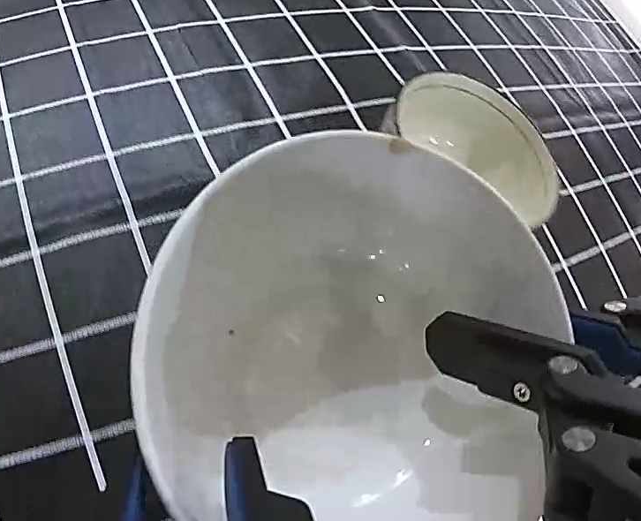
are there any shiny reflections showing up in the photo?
yes, small bright glints
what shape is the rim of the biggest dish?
round
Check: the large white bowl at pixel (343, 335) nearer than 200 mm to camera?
Yes.
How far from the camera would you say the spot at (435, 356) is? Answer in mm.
144 mm.
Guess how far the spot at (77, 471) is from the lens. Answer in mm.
189 mm.
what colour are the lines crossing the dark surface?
white
